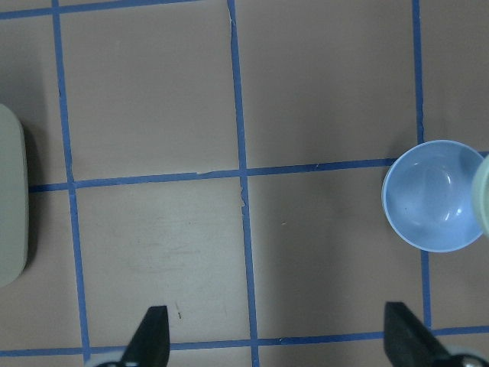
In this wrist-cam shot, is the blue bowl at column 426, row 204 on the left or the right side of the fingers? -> right
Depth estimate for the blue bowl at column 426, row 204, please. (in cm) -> about 47.2 centimeters
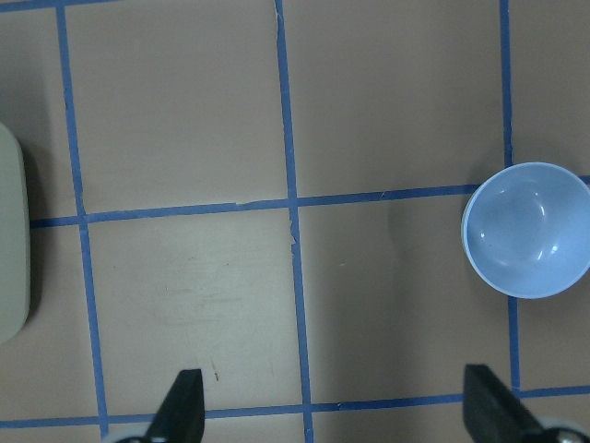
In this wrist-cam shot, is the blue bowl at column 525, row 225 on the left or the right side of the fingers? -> right
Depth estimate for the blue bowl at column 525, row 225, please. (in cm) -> about 46.7 centimeters
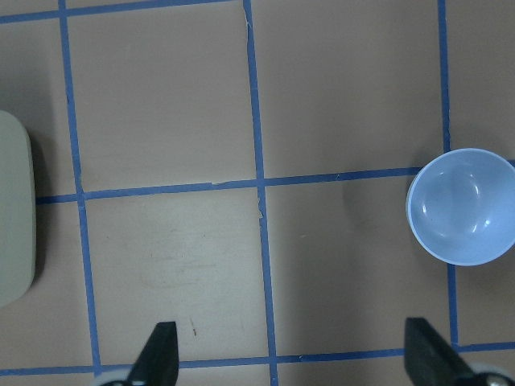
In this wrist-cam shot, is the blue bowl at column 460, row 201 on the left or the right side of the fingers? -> right
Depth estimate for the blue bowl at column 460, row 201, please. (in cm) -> about 47.2 centimeters
